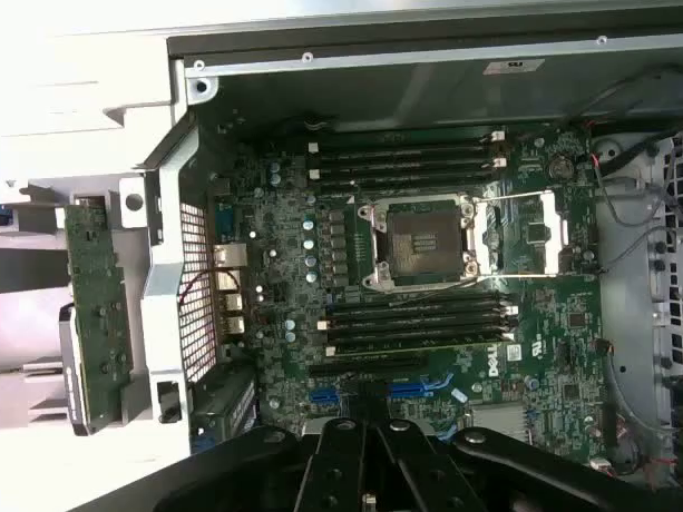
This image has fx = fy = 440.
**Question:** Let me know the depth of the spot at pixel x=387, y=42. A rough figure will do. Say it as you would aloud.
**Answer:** Twenty centimetres.

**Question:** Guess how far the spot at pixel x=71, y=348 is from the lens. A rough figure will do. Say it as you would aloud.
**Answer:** Twenty-eight centimetres.

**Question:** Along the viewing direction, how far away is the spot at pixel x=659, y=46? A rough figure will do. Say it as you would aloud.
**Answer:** Twenty-one centimetres.

